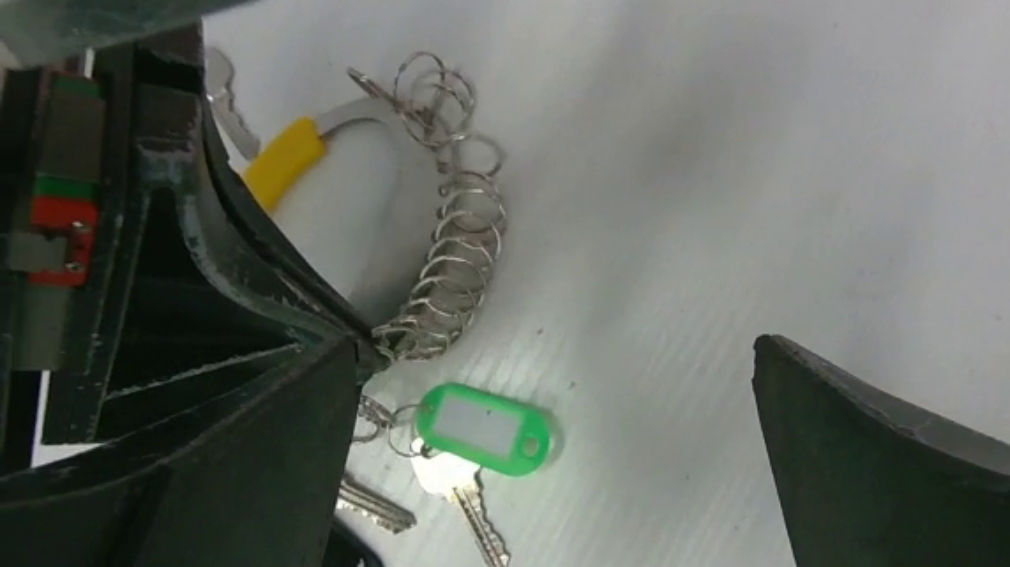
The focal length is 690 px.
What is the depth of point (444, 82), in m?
0.248
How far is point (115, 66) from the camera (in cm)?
11.8
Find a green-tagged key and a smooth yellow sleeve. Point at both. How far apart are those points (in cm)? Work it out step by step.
Green-tagged key: at (491, 431), depth ~ 22.7 cm
Smooth yellow sleeve: at (295, 149), depth ~ 25.4 cm
Difference across the image ~ 12.3 cm
Depth difference = 25.4 - 22.7 = 2.7 cm
Distance = sqrt(difference across the image**2 + depth difference**2) = sqrt(12.3**2 + 2.7**2) = 12.6 cm
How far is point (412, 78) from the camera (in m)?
0.251
